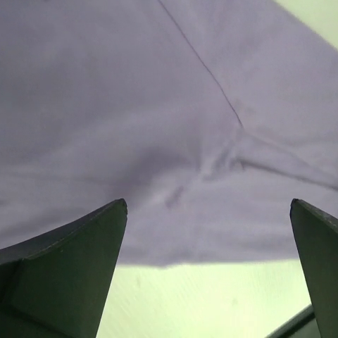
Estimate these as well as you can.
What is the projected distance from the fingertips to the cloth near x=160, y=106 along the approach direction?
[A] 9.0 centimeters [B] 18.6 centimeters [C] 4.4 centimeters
A
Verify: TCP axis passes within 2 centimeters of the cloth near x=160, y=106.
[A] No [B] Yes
A
